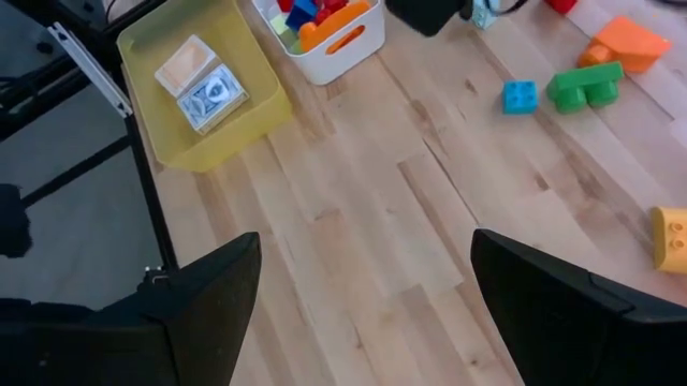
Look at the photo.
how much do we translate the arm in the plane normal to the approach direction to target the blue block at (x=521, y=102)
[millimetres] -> The offset is 191 mm right and 11 mm up.
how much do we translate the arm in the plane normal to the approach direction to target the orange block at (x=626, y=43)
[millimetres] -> The offset is 292 mm right and 73 mm up.
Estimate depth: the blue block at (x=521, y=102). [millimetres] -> Somewhere near 391 mm.
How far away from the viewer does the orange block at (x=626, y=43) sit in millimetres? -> I'd estimate 368 mm.
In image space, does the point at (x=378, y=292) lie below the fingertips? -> Yes.
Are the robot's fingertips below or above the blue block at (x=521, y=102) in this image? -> The robot's fingertips appear below the blue block at (x=521, y=102) in the image.
